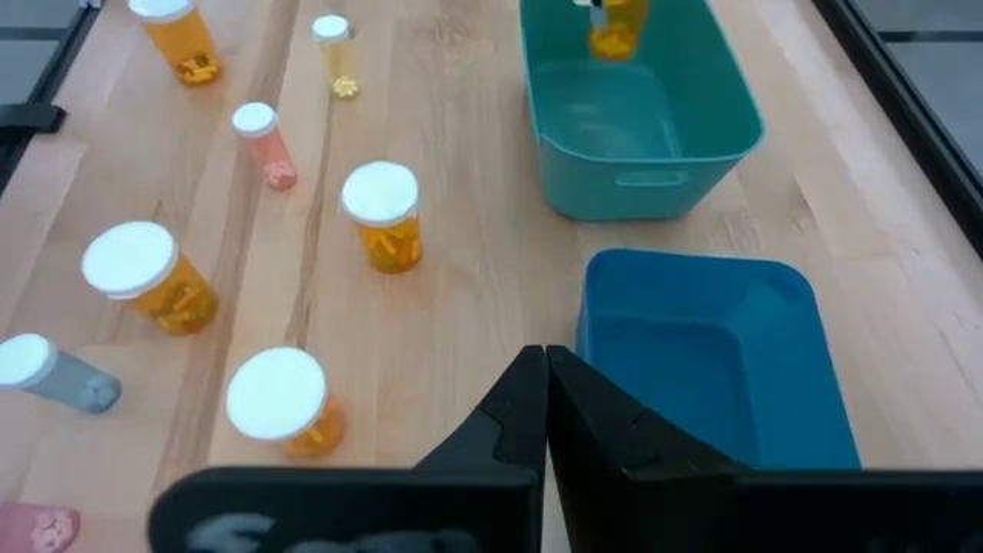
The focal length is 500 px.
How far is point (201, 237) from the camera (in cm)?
34.7
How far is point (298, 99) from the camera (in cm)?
42.0
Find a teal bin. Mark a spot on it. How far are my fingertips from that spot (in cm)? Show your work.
Where the fingertips would meet: pixel (542, 363), depth ≈ 10.9 cm
Teal bin: pixel (647, 123), depth ≈ 41.9 cm
Forward = object depth − fingertip depth = 41.9 − 10.9 = 31.0 cm
Right of the fingertips ≈ 11.9 cm
Down from the fingertips ≈ -15.0 cm
Total distance = √(forward² + right² + down²) = √(31.0² + 11.9² + (-15.0)²) = 36.4 cm
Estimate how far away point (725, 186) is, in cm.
39.0
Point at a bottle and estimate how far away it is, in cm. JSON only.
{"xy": [42, 370], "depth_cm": 23.8}
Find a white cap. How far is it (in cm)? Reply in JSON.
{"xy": [131, 255], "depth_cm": 26.3}
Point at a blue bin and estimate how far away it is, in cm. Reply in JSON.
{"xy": [701, 335], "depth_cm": 32.4}
